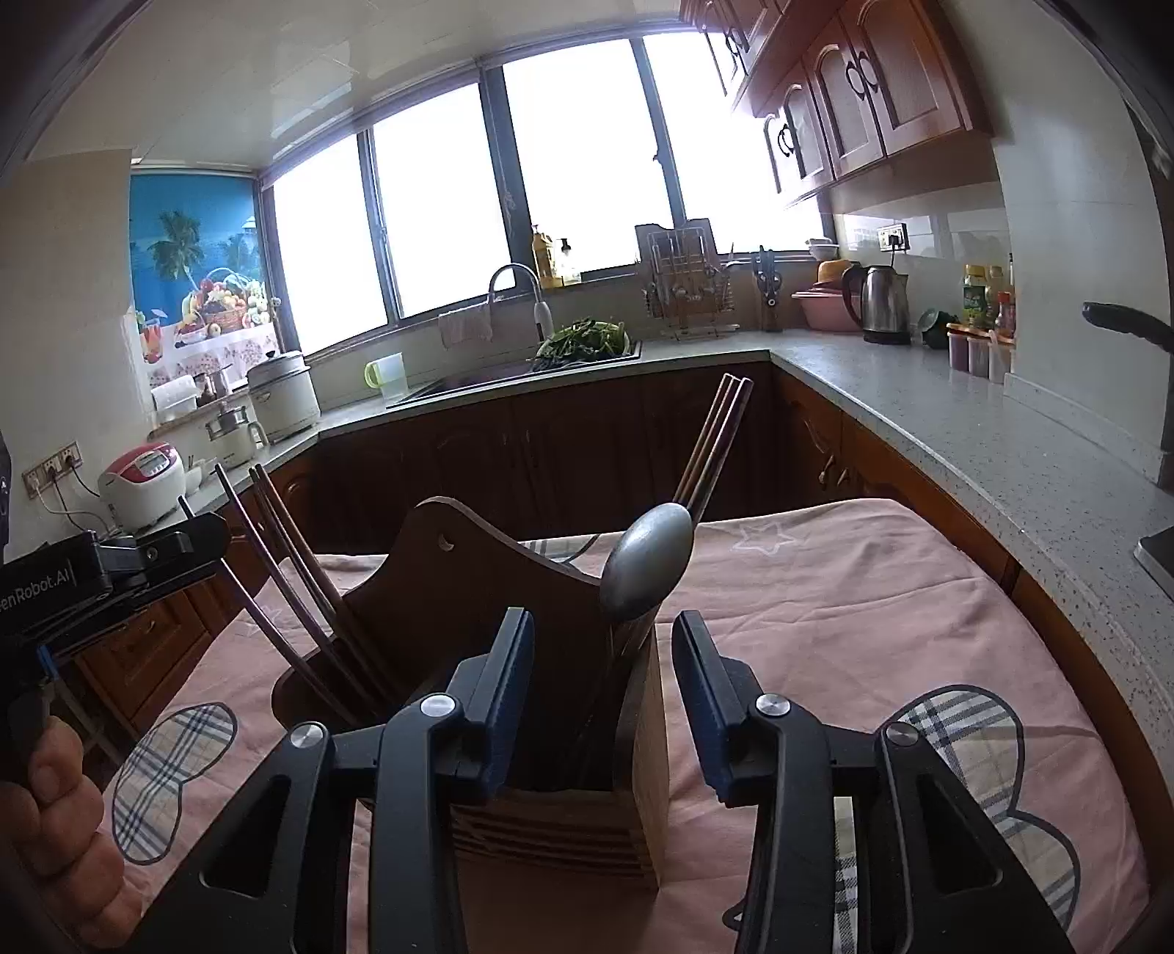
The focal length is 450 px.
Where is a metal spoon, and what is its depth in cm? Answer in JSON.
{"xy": [648, 562], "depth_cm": 11.3}
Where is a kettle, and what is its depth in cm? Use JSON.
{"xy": [881, 305], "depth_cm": 97.4}
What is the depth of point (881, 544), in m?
0.352
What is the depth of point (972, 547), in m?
0.332
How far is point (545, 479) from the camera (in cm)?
131.1
